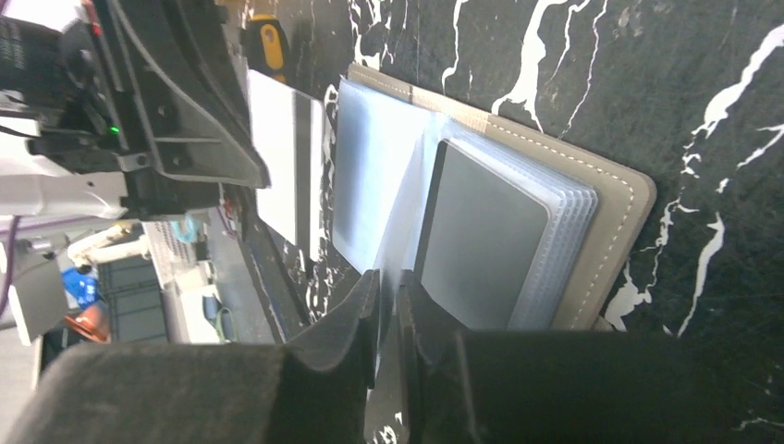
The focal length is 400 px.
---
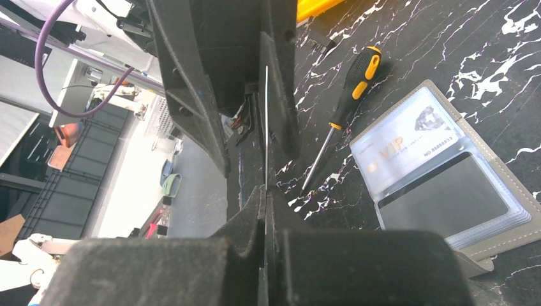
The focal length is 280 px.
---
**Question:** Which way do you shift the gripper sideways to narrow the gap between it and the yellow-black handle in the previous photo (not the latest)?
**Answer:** Left.

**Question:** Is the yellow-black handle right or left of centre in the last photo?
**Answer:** Right.

